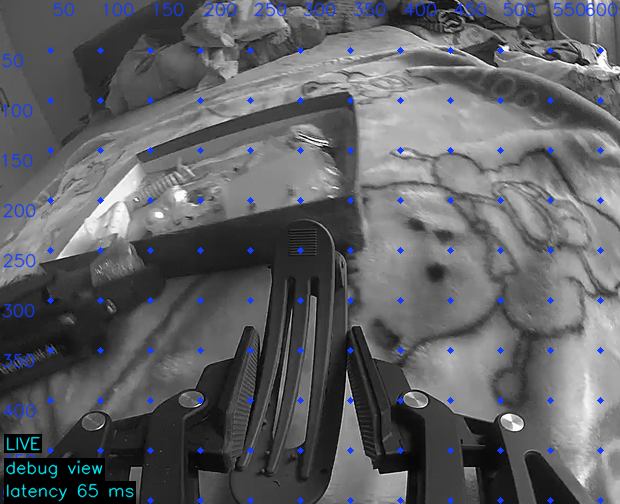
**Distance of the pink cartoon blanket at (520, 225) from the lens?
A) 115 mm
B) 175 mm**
B

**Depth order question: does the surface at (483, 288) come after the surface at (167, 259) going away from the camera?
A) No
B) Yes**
A

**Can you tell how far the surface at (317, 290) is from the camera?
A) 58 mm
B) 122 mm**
B

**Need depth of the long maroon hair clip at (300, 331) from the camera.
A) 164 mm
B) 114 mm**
B

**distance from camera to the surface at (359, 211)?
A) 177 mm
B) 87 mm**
A

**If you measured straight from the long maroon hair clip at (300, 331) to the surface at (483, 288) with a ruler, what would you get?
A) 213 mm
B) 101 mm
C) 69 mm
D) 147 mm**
B

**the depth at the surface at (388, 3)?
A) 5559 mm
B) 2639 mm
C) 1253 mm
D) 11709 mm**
C

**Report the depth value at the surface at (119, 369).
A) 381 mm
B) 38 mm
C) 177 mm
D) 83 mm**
C

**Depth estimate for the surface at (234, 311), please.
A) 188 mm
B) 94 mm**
A

